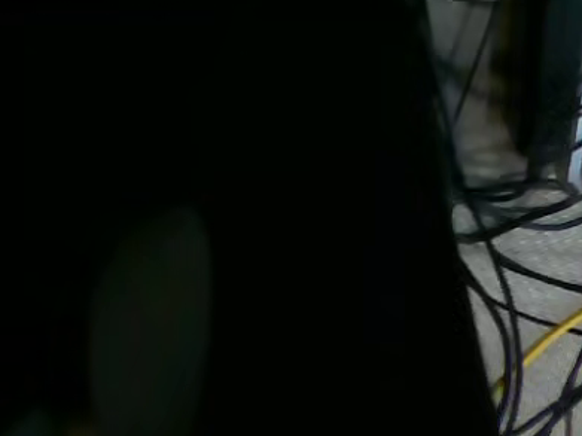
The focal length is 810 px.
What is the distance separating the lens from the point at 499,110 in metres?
0.657

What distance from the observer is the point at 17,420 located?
0.078m

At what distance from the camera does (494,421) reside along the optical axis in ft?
0.857

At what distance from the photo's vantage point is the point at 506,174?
0.687 m

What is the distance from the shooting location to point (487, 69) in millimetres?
642

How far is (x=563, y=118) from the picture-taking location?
62.8 centimetres

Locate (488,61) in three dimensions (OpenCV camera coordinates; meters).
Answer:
(0.158, -0.123, 0.639)

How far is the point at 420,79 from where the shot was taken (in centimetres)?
46.2

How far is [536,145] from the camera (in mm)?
644

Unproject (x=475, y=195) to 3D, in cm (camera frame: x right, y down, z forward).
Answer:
(16.3, -1.9, 69.8)

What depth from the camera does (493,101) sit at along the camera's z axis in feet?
2.149
